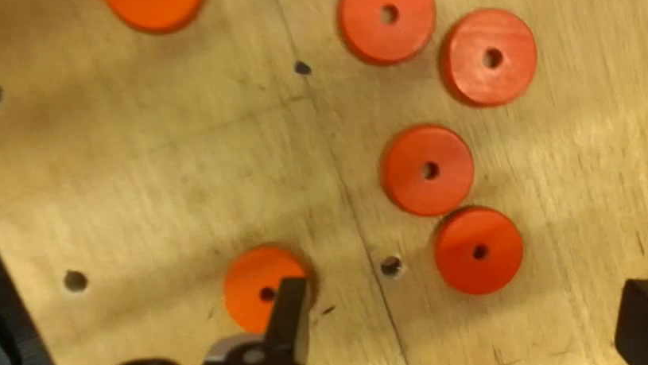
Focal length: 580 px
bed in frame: No
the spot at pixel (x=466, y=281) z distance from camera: 9.3 inches
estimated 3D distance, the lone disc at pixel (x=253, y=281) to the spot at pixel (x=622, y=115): 6.5 inches
